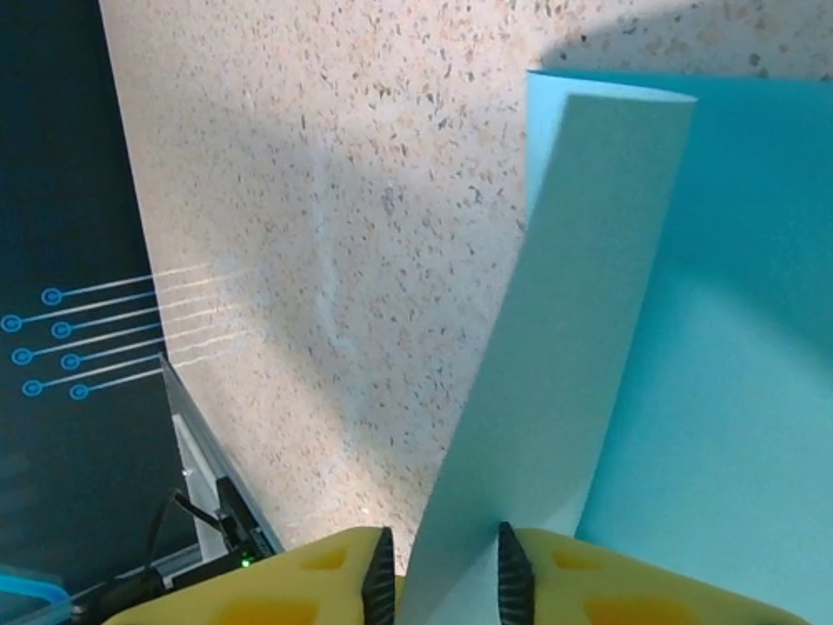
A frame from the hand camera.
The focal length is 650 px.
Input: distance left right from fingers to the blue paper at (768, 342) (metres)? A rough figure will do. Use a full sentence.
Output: The side offset from the fingertips to the blue paper at (768, 342) works out to 0.05 m right.
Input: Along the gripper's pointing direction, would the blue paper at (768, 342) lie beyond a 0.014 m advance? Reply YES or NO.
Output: YES
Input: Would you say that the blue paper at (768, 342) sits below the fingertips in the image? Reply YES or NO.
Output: NO.
